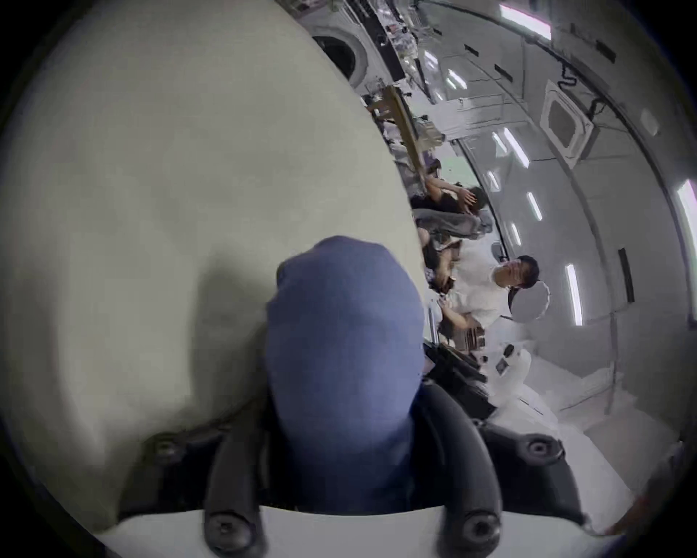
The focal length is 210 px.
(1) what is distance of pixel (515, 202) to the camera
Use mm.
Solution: I'd estimate 4857 mm.
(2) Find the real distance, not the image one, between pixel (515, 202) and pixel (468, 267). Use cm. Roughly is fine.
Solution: About 621 cm apart.
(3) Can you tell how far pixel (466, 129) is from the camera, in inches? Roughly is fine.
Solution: 181 in.
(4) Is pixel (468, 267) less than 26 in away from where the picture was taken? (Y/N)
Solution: N
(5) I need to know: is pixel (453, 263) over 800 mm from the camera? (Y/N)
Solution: Y
